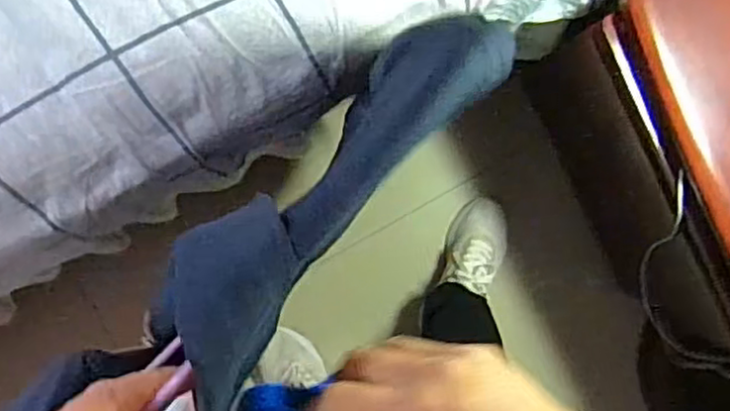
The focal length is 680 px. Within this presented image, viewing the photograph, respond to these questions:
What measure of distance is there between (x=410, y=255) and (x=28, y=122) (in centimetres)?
71.1

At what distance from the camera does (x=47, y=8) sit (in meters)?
0.621

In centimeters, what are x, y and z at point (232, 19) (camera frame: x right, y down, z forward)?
(-11.5, -16.1, 62.6)

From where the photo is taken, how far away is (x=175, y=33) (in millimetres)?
627

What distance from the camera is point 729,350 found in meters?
0.777

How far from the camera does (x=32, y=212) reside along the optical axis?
674 millimetres

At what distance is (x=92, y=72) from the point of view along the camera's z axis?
2.058 feet

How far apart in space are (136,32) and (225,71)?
8.0 centimetres

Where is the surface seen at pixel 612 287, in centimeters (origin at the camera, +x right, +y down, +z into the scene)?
(46.3, 15.5, 124.1)

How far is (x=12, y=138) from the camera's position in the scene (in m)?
0.637

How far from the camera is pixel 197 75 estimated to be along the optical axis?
64.3cm

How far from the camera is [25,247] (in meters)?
0.698

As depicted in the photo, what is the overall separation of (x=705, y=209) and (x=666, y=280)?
7.75 inches

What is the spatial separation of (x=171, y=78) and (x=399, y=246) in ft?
2.157

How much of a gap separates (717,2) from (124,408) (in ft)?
2.043

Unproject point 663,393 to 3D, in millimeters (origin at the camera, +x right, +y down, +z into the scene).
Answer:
(534, 336, 1167)

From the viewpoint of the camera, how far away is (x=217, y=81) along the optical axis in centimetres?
64.9

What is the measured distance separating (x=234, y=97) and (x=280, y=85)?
4.4cm
